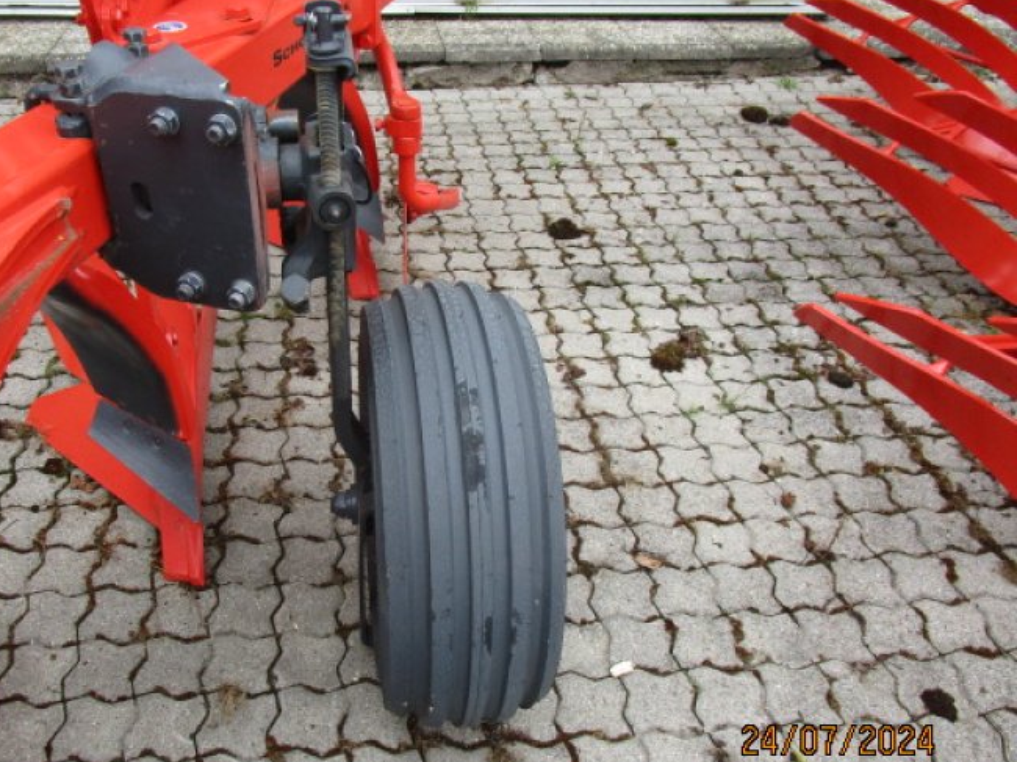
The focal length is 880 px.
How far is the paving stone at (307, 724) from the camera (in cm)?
182.0
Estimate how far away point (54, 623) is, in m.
2.021
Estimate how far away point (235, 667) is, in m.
1.920
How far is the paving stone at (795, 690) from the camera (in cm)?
187.8
